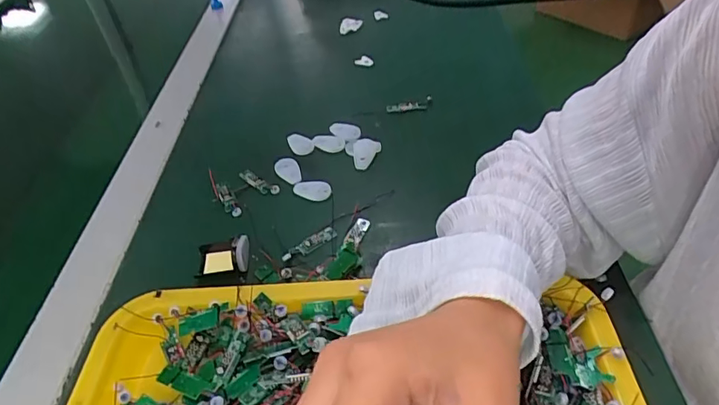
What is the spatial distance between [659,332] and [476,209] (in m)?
0.153

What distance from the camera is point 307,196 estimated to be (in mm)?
457

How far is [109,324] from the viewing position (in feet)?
1.100

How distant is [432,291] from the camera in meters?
0.237

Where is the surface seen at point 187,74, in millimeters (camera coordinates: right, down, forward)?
(-220, -163, 630)

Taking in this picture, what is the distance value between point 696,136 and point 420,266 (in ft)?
0.503

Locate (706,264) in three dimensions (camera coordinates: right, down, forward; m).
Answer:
(0.188, 0.034, 0.267)

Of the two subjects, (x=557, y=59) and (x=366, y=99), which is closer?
(x=366, y=99)

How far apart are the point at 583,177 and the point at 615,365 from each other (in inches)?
4.31

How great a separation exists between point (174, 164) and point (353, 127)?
7.30 inches

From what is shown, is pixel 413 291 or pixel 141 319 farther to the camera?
pixel 141 319

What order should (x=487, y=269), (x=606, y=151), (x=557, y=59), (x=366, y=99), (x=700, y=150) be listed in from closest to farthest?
1. (x=487, y=269)
2. (x=700, y=150)
3. (x=606, y=151)
4. (x=366, y=99)
5. (x=557, y=59)

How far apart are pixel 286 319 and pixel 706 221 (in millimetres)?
248

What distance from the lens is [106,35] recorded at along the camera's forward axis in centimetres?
146.8

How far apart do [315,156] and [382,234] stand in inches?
4.90

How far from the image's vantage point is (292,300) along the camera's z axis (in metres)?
0.339

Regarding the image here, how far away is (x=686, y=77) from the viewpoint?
9.46 inches

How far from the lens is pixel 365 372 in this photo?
15.8 centimetres

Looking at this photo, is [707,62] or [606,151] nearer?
[707,62]

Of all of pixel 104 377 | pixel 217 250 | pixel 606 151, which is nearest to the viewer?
pixel 606 151

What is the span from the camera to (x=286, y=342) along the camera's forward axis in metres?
0.308

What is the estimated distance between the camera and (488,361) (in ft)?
0.575

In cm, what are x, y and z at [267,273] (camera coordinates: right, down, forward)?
(-7.3, 5.7, 39.3)
